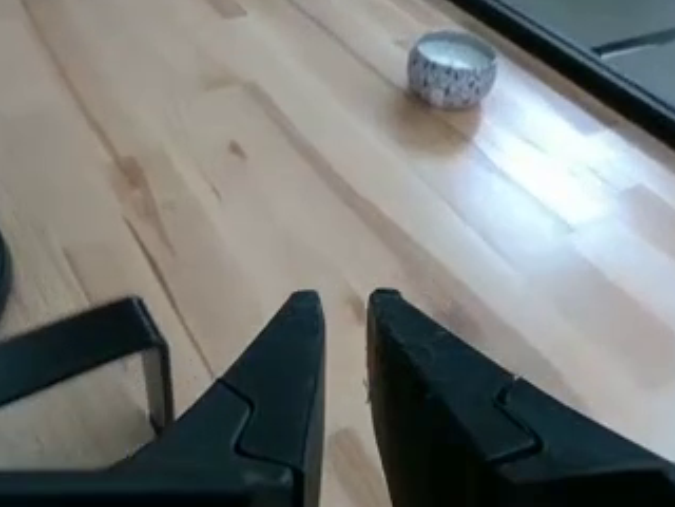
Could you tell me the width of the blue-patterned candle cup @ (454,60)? 6.1 centimeters.
